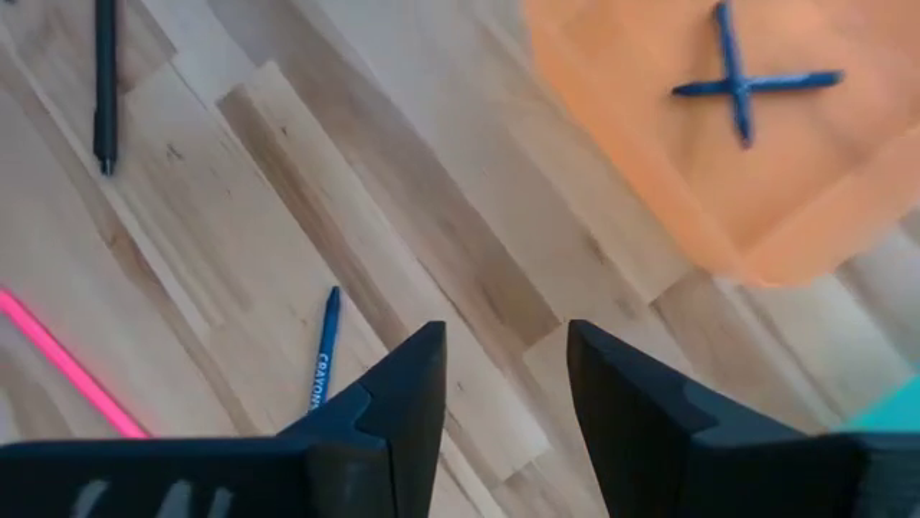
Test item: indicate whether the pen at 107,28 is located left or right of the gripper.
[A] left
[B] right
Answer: [A] left
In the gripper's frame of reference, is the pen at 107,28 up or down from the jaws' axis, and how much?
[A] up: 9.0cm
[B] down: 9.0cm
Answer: [A] up: 9.0cm
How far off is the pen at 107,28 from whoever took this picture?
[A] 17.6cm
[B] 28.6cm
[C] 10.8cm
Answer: [B] 28.6cm
